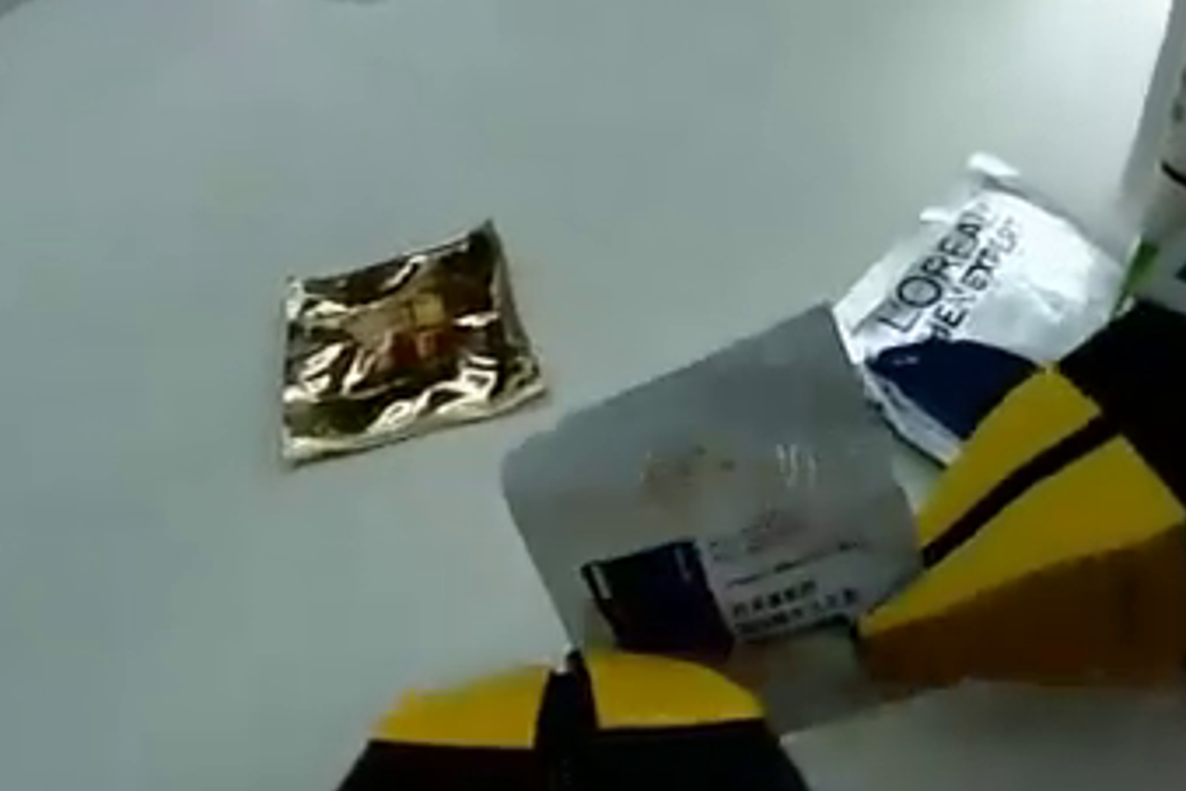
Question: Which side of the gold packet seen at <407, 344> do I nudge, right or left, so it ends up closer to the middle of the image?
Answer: left

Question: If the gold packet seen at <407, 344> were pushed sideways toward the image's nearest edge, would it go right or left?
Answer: left

